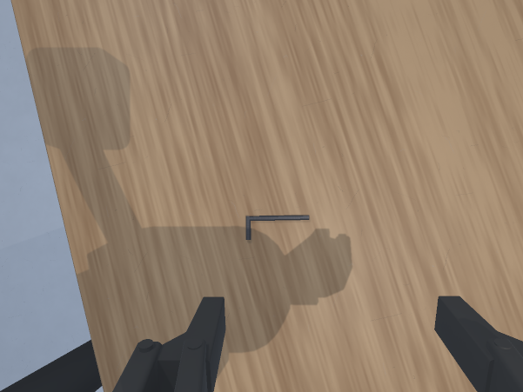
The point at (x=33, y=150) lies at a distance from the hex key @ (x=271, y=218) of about 113cm.
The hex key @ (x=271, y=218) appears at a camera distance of 32cm.
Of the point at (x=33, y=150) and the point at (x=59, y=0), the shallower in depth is the point at (x=59, y=0).
